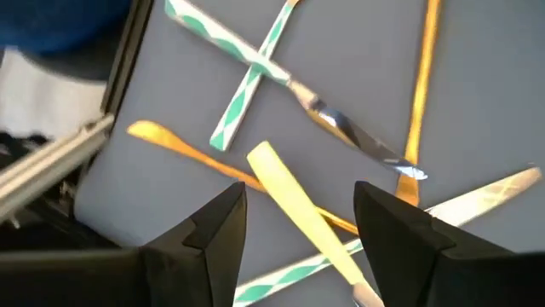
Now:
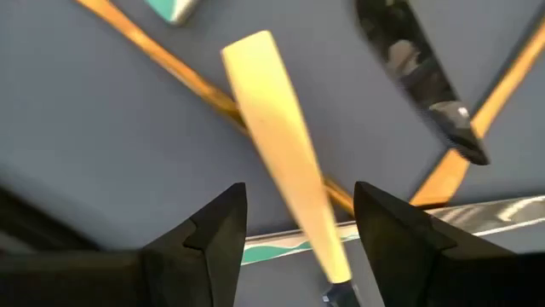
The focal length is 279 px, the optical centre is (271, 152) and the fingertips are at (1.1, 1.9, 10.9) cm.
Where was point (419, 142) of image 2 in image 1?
[378, 175]
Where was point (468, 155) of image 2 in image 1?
[413, 175]
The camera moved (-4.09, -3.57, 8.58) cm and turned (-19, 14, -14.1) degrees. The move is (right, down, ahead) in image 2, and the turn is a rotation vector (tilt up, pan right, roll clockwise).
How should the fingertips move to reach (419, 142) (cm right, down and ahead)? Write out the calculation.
Match in image 1: (378, 175)
Lens distortion: small
With the camera's turn undone = (378, 175) rotated by (19, -14, 14.1) degrees = (309, 99)
Parallax in x = 309 - 419 = -110 px
Pixels from centre = 309 - 271 = 38 px
Depth = (focal length * move right - pixels from centre * move ahead) / parallax = (279 * (-4.09) - 38 * 8.58) / (-110) = (-1141.11 - 326.04) / (-110) = -1467.15 / (-110) = 13.3 cm
Right of the camera = (x - centre x) * depth / focal length = (419 - 271) * 13.3 / 279 = 7.1 cm
Down from the camera = (y - centre y) * depth / focal length = (142 - 152) * 13.3 / 279 = -0.5 cm
From the fingertips = (right, down, depth) - fingertips = (7.1, -0.5, 13.3) - (1.1, 1.9, 10.9) = (6.0, -2.4, 2.4) cm
Is that point where the fingertips would close? no
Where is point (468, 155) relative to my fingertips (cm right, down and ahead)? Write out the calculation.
Match in image 1: (413, 175)
Lens distortion: small
With the camera's turn undone = (413, 175) rotated by (19, -14, 14.1) degrees = (338, 107)
Parallax in x = 338 - 468 = -130 px
Pixels from centre = 338 - 271 = 67 px
Depth = (focal length * move right - pixels from centre * move ahead) / parallax = (279 * (-4.09) - 67 * 8.58) / (-130) = (-1141.11 - 574.86) / (-130) = -1715.97 / (-130) = 13.2 cm
Right of the camera ≈ 9.5 cm
Down from the camera ≈ 0.2 cm
From the fingertips = (right, down, depth) - fingertips = (9.5, 0.2, 13.2) - (1.1, 1.9, 10.9) = (8.4, -1.7, 2.3) cm
Is that point where the fingertips would close? no
